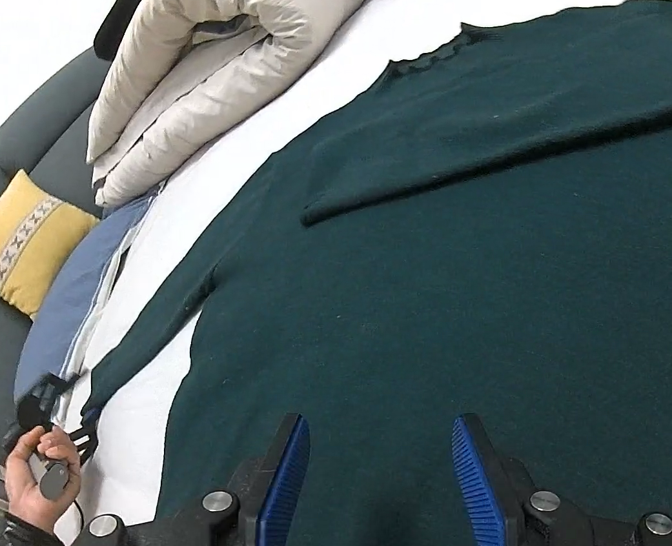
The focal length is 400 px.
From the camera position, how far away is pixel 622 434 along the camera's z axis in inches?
4.22

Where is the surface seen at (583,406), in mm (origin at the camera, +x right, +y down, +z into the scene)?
(92, 48, 123)

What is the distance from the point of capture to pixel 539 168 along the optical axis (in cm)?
20.5

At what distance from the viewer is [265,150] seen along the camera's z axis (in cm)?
56.2

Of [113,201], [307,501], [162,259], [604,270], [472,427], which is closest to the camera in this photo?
[472,427]

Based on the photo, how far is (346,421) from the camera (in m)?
0.195

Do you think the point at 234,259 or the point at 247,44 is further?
the point at 247,44

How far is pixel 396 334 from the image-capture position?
0.678ft

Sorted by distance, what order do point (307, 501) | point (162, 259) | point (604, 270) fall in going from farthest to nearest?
point (162, 259)
point (307, 501)
point (604, 270)

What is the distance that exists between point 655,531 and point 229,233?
0.436 metres

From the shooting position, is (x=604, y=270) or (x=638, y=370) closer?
(x=638, y=370)

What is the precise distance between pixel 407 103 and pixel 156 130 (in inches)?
32.54

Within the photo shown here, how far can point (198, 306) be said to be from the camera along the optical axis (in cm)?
41.5

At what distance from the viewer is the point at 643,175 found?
0.158 metres

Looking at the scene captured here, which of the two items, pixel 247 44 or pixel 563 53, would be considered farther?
pixel 247 44

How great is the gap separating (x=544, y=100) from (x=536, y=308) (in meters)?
0.160

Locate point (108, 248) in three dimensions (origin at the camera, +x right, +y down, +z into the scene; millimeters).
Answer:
(-621, -85, 969)

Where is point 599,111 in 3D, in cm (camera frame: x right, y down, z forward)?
(15.5, -10.6, 19.3)

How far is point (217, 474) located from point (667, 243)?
291 millimetres

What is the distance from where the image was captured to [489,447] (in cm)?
9.0

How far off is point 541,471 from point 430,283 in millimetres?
116

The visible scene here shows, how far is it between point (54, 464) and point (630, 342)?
52.3 cm

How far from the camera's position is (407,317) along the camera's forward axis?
0.684 ft
